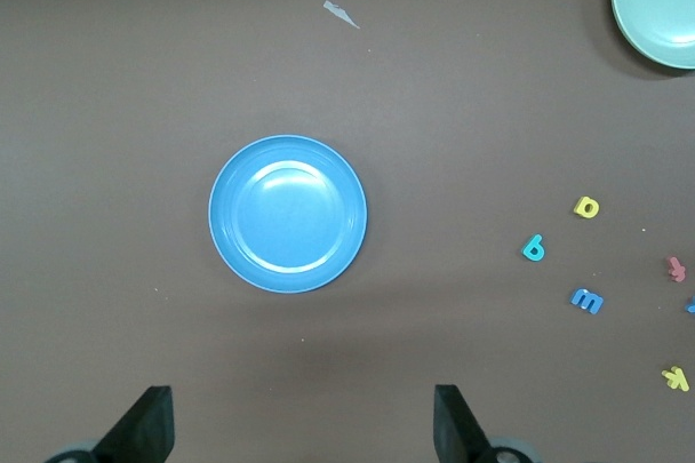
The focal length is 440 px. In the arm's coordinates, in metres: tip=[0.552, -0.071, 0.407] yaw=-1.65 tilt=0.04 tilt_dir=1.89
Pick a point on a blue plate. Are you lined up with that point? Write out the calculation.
Blue plate: pixel (287, 212)
Spot straight below the gripper: (337, 243)
Offset right in the picture ≈ -0.063 m
Offset up in the picture ≈ 0.041 m
Picture right, in the arm's axes = (cos(yaw), sin(yaw)) = (cos(-1.65), sin(-1.65)) = (-0.079, -0.997)
Picture up, in the arm's axes = (-sin(yaw), cos(yaw)) = (0.997, -0.079)
Move = offset right * picture right + offset up * picture up = -0.063 * (-0.079, -0.997) + 0.041 * (0.997, -0.079) = (0.046, 0.060) m
New position = tip + move = (0.552, -0.071) + (0.046, 0.060) = (0.598, -0.011) m
Distance to move = sqrt(0.046^2 + 0.060^2) = 0.076 m
Lined up (within 0.02 m)? 0.076 >= 0.02, so no
